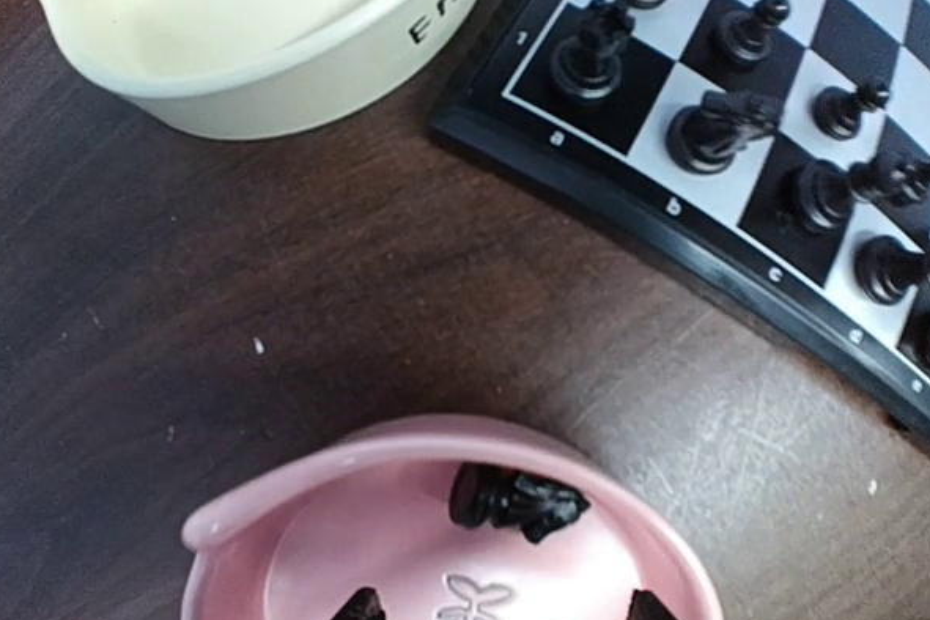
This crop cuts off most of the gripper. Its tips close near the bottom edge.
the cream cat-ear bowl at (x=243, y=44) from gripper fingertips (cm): 15.3
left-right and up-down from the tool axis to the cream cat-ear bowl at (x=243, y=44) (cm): left: 7.2 / up: 11.2
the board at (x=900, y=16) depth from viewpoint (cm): 11.9
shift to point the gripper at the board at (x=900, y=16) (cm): right: 13.2 / up: 13.7
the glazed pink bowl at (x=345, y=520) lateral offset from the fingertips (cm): left: 4.2
